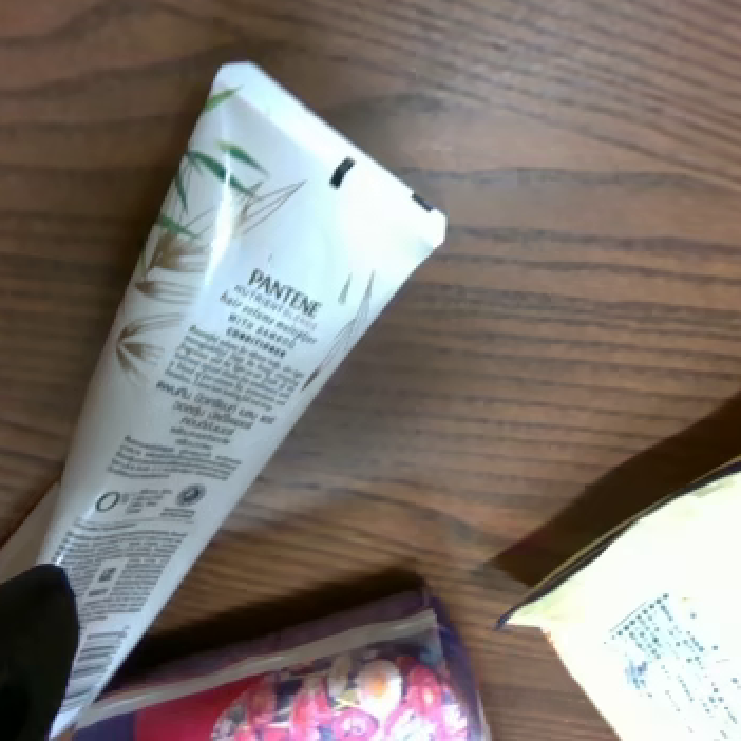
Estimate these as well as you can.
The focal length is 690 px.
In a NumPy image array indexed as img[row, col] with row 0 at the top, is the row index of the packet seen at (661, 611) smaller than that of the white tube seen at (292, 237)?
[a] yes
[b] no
b
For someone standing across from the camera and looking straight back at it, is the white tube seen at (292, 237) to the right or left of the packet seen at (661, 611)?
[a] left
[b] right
b
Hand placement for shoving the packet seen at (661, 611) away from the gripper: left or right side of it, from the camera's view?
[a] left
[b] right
a
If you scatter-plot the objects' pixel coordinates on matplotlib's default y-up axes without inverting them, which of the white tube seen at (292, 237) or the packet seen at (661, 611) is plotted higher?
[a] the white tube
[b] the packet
b
